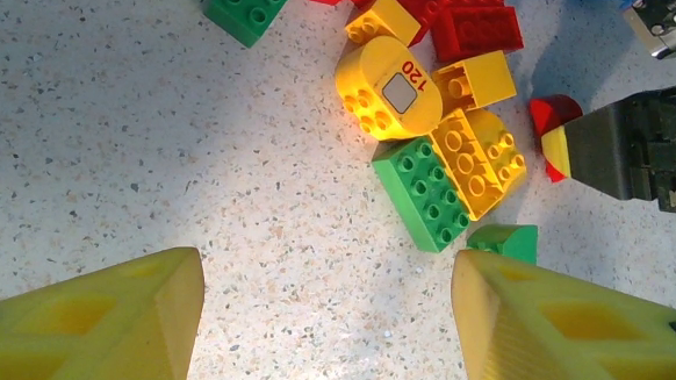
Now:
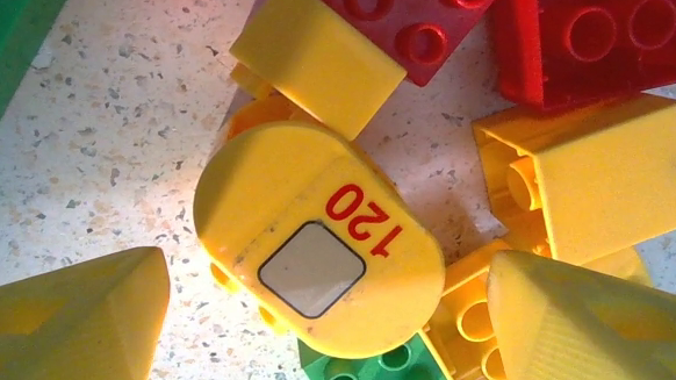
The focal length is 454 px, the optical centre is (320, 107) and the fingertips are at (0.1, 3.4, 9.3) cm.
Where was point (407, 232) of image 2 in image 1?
[428, 82]
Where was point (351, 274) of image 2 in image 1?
[412, 96]
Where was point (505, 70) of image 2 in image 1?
[441, 47]
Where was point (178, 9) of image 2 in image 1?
[322, 13]
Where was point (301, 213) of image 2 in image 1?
[394, 69]
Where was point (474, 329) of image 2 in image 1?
[452, 144]
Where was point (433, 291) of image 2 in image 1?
[440, 107]
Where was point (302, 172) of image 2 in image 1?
[394, 54]
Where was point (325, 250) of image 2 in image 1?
[403, 85]
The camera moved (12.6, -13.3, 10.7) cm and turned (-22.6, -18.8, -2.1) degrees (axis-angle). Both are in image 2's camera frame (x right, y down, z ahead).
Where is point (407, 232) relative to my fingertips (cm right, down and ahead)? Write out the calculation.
In image 1: (428, 82)
Lens distortion: small
Without the rotation = (428, 82) rotated by (22.6, 18.8, 2.1) degrees = (638, -126)
Parallax in y = -126 − 232 = -358 px
Pixels from centre = -126 − 107 = -233 px
Depth = (focal length × move down − pixels from centre × move ahead) / parallax = (454 × (-13.3) − (-233) × 10.7) / (-358) = (-6038.2 − (-2493.1)) / (-358) = -3545.1 / (-358) = 9.9 cm
Right of the camera = (x − centre x) × depth / focal length = (407 − 320) × 9.9 / 454 = 1.9 cm
Down from the camera = (y − centre y) × depth / focal length = (232 − 107) × 9.9 / 454 = 2.7 cm
Offset = (right, down, depth) − fingertips = (1.9, 2.7, 9.9) − (0.1, 3.4, 9.3) = (1.8, -0.7, 0.6) cm
Between the fingers? maybe
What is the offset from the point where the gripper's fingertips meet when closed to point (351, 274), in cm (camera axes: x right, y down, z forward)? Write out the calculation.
In image 1: (412, 96)
Lens distortion: small
Without the rotation = (412, 96) rotated by (22.6, 18.8, 2.1) degrees = (611, -105)
Parallax in y = -105 − 274 = -379 px
Pixels from centre = -105 − 107 = -212 px
Depth = (focal length × move down − pixels from centre × move ahead) / parallax = (454 × (-13.3) − (-212) × 10.7) / (-379) = (-6038.2 − (-2268.4)) / (-379) = -3769.8 / (-379) = 9.9 cm
Right of the camera = (x − centre x) × depth / focal length = (351 − 320) × 9.9 / 454 = 0.7 cm
Down from the camera = (y − centre y) × depth / focal length = (274 − 107) × 9.9 / 454 = 3.6 cm
Offset = (right, down, depth) − fingertips = (0.7, 3.6, 9.9) − (0.1, 3.4, 9.3) = (0.6, 0.2, 0.6) cm
Between the fingers? yes
